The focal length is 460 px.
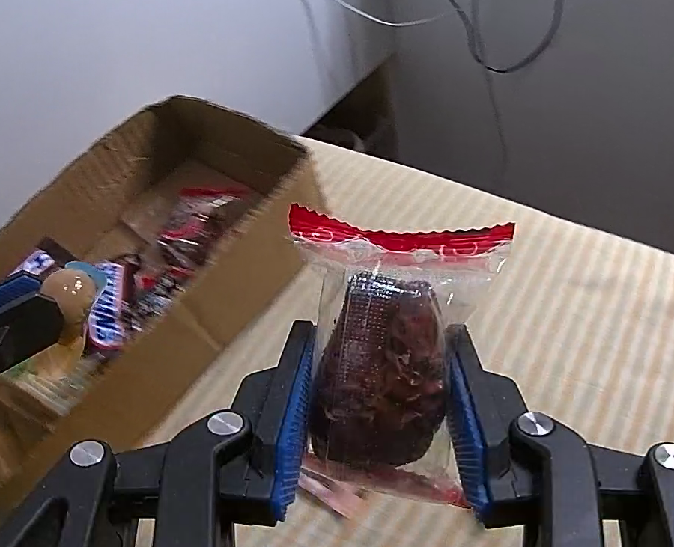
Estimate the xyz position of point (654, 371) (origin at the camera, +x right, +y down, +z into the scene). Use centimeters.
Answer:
(15.2, 5.3, 18.2)

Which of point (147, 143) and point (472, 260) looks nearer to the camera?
point (472, 260)

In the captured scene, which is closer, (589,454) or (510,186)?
(589,454)

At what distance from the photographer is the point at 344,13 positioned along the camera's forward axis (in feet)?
1.72

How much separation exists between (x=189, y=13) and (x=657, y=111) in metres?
0.54

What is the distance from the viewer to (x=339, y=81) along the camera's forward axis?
58.1 centimetres

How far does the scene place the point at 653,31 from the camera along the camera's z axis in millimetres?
363

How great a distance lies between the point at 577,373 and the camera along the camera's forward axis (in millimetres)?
195

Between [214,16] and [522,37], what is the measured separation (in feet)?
1.20

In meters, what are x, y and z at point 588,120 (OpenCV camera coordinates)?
(0.324, -0.192, 0.509)

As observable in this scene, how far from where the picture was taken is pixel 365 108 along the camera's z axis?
0.72 meters

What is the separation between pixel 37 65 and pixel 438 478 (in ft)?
1.25

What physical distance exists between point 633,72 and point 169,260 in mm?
520

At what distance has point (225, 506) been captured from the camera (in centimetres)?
7.0

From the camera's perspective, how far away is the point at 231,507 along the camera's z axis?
72mm

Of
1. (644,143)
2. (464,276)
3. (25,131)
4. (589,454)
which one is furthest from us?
(644,143)

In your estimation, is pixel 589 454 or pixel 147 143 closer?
pixel 589 454

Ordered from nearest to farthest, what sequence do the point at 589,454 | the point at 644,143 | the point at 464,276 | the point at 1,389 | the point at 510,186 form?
the point at 589,454, the point at 464,276, the point at 1,389, the point at 644,143, the point at 510,186

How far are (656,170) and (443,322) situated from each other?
0.57 m

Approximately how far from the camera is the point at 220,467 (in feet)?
0.25

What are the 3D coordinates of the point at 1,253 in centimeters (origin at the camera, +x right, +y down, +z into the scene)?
(-24.0, -0.6, 26.7)

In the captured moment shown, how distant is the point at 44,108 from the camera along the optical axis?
305mm

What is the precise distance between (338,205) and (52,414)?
213mm
